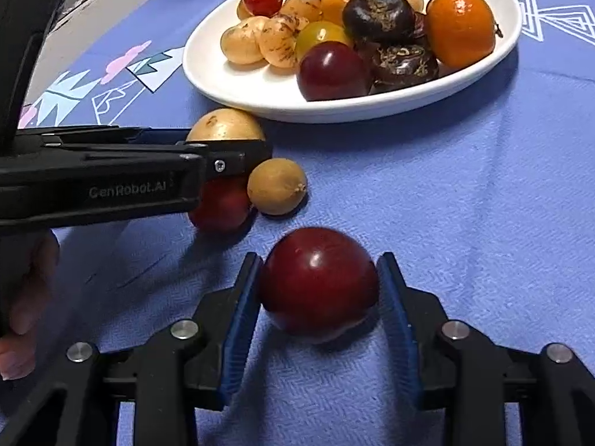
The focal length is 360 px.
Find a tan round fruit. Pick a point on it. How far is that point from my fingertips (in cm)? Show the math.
Where the fingertips would meet: at (320, 273), depth: about 12.9 cm
Tan round fruit: at (276, 187), depth: about 16.2 cm
Ahead = object depth - fingertip depth = 16.2 - 12.9 = 3.3 cm
Right of the fingertips: about -2.0 cm
Down from the fingertips: about -3.1 cm
Straight-line distance = sqrt(ahead^2 + right^2 + down^2) = sqrt(3.3^2 + (-2.0)^2 + (-3.1)^2) = 4.9 cm
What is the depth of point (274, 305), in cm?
10.0
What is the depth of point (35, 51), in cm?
8.2
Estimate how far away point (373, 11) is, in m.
0.187
